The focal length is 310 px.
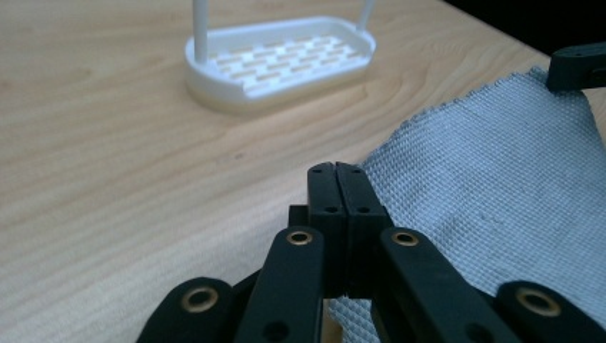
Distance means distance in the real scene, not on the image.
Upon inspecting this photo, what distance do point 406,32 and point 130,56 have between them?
0.30m

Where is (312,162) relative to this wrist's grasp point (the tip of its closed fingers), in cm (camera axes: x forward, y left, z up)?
(8.3, 0.4, 1.4)

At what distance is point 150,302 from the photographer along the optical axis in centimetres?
12.6

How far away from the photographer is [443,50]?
14.10 inches

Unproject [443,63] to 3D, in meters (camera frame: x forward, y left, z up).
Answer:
(0.335, -0.152, 0.117)

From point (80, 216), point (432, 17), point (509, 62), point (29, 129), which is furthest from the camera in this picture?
point (432, 17)

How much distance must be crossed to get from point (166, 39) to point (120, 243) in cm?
18.6

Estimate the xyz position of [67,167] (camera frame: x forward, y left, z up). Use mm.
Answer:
(157, 120, 2)

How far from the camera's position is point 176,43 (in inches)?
9.96

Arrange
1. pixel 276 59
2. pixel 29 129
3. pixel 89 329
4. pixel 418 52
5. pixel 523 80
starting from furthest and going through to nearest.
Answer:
1. pixel 418 52
2. pixel 276 59
3. pixel 523 80
4. pixel 29 129
5. pixel 89 329

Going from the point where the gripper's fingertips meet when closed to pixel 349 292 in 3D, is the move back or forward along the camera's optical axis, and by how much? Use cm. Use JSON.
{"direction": "back", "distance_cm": 3.7}

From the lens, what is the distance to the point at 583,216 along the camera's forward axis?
0.19 metres

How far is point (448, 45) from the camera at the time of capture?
14.63 inches

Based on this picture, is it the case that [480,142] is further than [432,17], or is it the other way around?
[432,17]

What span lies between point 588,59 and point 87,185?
0.968ft

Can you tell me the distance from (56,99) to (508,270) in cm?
27.6

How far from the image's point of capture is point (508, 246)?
0.562 feet

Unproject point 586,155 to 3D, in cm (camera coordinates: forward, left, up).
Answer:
(19.9, -18.3, 1.1)

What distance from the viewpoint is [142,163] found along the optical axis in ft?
0.55

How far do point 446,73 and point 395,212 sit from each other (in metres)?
0.23

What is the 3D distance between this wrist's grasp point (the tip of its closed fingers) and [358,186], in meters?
0.02

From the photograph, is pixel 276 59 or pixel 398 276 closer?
pixel 398 276

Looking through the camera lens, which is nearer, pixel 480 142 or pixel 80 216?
pixel 80 216

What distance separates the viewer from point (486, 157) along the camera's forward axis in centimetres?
19.0

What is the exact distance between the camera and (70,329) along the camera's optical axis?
114mm

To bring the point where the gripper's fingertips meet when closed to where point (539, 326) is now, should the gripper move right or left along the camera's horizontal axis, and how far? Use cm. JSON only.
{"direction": "right", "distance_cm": 2.8}

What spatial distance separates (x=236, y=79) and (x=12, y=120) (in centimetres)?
12.8
